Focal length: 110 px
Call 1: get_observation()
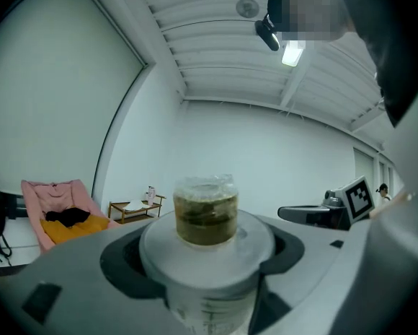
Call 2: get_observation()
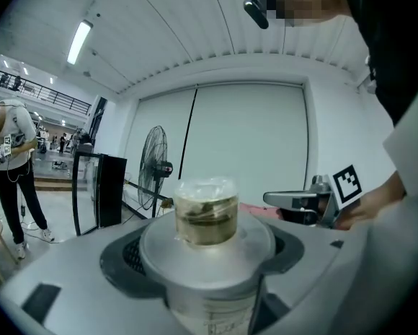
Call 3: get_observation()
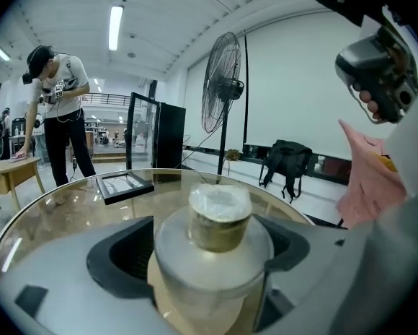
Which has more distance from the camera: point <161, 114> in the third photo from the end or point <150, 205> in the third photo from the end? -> Point <161, 114> in the third photo from the end
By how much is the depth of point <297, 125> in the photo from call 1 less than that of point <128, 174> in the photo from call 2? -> 1.5 feet
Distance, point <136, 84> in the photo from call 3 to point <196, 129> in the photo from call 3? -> 26.3 feet
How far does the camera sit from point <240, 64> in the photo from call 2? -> 4.1 feet
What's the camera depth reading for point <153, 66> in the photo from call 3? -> 8.0 feet
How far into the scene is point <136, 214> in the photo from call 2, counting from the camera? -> 6.0 feet
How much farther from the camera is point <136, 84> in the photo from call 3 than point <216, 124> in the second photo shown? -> 13.7 feet
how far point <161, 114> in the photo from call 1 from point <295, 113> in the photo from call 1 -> 8.4 feet
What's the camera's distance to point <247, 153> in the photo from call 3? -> 5.0 feet
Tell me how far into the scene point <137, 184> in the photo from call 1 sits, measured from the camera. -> 4.6 feet
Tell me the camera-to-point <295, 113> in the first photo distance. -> 5.6 feet
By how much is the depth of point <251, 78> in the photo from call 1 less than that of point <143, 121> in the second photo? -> 2.3 feet
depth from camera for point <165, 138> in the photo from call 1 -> 6.2 feet
